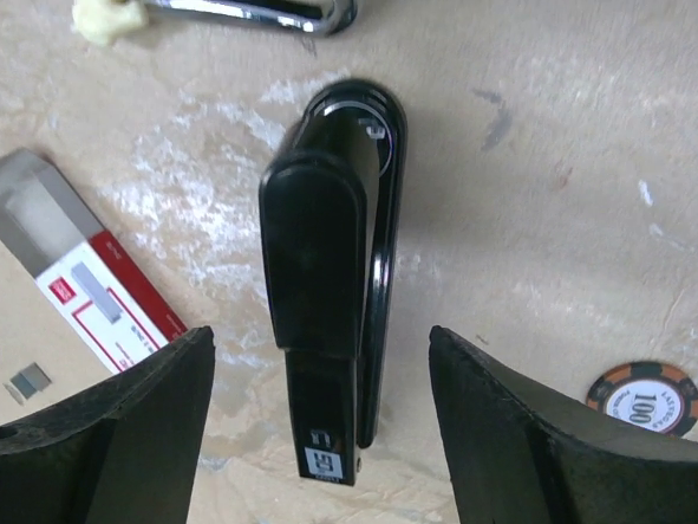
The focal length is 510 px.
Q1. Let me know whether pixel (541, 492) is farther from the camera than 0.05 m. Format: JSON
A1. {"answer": true}

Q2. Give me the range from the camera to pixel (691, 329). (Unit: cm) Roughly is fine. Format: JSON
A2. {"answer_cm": 19}

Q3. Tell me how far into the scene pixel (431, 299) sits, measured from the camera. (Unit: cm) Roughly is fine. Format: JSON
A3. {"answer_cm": 20}

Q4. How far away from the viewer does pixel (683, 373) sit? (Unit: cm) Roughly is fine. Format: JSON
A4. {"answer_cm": 20}

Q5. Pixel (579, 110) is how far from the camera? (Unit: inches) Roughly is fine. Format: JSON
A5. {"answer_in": 7}

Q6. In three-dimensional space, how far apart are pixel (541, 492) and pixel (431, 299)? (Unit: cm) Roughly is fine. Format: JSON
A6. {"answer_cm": 13}

